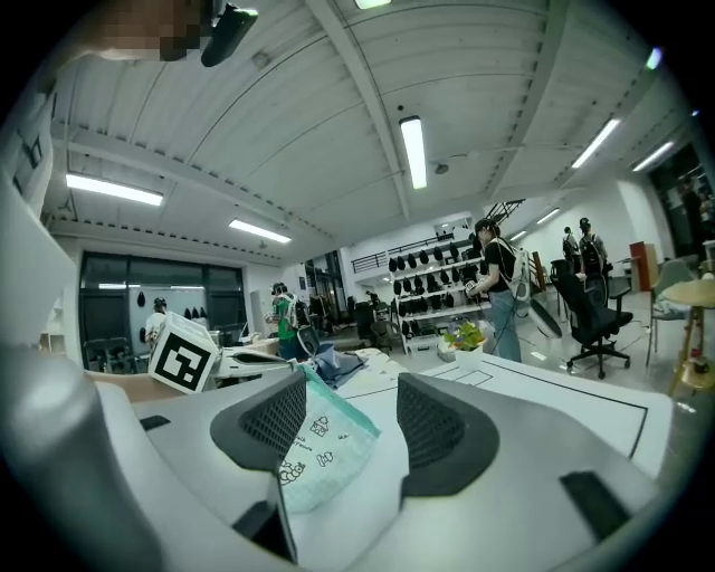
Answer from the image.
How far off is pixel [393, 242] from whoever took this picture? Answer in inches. 204in from the camera.
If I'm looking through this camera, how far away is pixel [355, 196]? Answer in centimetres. I'd say 268cm.
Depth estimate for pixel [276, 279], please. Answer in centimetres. 450cm or so.
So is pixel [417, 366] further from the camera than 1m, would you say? yep
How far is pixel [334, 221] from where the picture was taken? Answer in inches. 135in or so.
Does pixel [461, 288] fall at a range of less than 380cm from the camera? yep
